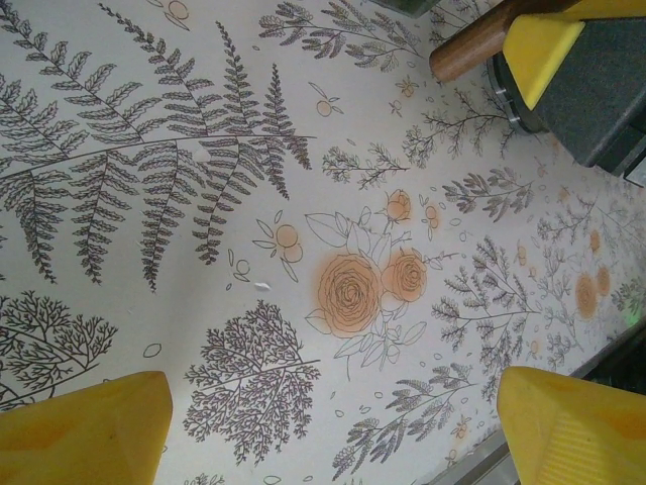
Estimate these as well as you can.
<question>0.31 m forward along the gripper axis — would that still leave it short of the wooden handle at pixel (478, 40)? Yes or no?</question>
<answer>no</answer>
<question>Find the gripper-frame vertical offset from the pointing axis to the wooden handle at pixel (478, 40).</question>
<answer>Move 0.078 m up.</answer>
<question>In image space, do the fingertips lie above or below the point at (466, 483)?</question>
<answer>In the image, the fingertips are above the point at (466, 483).</answer>
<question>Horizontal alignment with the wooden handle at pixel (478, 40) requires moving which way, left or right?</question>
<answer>Right, as far as I can tell.</answer>
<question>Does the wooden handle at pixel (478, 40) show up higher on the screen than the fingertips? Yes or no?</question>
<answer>Yes.</answer>
